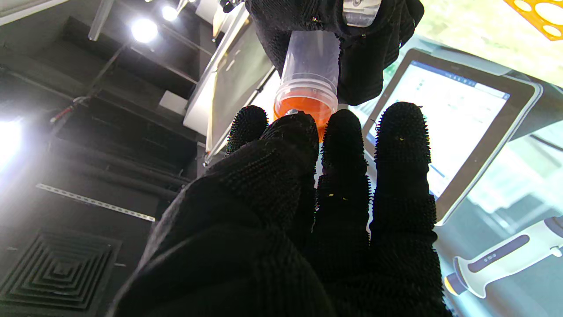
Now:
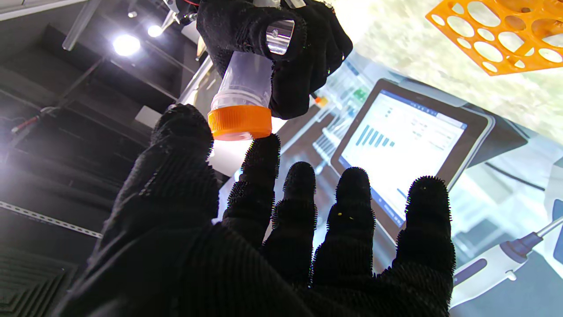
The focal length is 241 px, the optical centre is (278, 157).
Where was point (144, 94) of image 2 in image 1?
[165, 79]
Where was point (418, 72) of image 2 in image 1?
[456, 39]
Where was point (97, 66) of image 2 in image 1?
[119, 54]
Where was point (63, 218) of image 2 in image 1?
[104, 199]
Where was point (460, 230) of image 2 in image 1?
[500, 206]
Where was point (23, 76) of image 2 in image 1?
[54, 69]
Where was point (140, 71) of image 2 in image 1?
[160, 56]
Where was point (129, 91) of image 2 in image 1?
[151, 77]
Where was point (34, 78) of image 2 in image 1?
[64, 70]
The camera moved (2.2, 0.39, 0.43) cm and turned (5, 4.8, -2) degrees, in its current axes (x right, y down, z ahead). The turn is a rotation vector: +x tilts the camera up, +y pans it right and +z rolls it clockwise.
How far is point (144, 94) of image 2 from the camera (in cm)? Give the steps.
Match in image 1: (165, 79)
Lens distortion: small
With the camera's turn undone = (165, 79) rotated by (-5, -4.8, 2) degrees = (145, 95)
Parallax in x = 145 − 144 = 1 px, too small to triangulate
Depth ≈ 410.4 cm
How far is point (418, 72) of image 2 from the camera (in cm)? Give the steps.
Match in image 1: (456, 39)
Lens distortion: small
With the camera's turn undone = (456, 39) rotated by (-5, -4.8, 2) degrees = (424, 75)
Parallax in x = 424 − 418 = 6 px, too small to triangulate
Depth ≈ 60.0 cm
